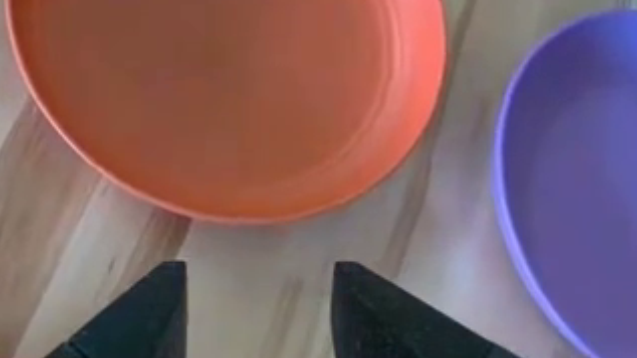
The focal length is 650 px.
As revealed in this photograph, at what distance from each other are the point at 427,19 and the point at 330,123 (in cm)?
6.9

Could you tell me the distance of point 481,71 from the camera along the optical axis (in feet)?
1.187

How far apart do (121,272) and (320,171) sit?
10.0 cm

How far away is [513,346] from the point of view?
0.324 m

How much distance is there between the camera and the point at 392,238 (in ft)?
1.039

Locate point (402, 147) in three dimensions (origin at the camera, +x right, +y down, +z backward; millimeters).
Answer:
(36, -14, -299)

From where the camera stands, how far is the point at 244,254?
0.289 metres

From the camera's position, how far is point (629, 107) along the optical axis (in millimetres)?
384

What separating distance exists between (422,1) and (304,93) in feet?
0.243

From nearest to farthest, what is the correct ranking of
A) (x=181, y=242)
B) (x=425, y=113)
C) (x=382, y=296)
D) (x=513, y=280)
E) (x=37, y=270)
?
(x=382, y=296), (x=37, y=270), (x=181, y=242), (x=425, y=113), (x=513, y=280)

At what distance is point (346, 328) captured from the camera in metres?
0.099

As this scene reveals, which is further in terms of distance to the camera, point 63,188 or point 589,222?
point 589,222

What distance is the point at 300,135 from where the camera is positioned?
30.5 centimetres

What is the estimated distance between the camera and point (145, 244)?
0.273 meters

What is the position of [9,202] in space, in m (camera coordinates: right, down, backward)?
(-0.130, 0.010, -0.257)

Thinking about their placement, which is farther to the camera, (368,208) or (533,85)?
(533,85)

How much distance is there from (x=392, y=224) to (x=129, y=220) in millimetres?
124

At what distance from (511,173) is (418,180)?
4.5 centimetres

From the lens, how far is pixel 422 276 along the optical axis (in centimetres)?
31.7

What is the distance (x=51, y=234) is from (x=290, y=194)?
10.5cm

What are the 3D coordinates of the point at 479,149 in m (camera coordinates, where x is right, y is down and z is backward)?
(0.079, -0.015, -0.348)

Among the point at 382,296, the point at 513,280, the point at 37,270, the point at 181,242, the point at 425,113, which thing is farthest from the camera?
the point at 513,280

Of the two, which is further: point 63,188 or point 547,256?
point 547,256
